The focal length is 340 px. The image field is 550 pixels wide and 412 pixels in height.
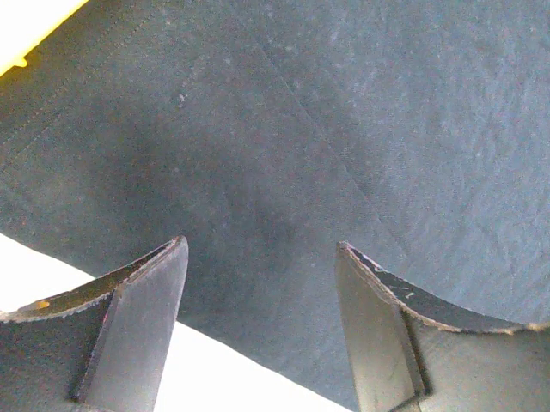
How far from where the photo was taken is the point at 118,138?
0.146m

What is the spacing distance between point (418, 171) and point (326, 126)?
8.6cm

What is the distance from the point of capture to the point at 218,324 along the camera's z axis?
0.204 meters

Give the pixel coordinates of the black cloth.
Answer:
(301, 129)

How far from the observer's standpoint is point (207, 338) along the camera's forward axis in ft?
0.668

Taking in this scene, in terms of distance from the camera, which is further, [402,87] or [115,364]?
[402,87]

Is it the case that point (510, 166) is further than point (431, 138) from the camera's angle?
Yes

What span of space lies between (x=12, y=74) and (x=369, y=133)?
0.176 metres

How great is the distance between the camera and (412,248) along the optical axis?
0.260 m

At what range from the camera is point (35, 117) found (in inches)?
5.14

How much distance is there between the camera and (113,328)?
8.2 centimetres

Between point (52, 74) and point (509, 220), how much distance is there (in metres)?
0.360

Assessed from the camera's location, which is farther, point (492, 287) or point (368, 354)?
point (492, 287)

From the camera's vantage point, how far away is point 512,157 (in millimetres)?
281

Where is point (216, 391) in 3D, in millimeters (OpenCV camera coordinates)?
(-38, 121, 220)

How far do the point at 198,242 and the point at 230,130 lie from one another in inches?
2.40

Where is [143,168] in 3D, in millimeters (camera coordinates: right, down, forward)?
(-60, -18, 154)

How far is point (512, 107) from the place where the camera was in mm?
260
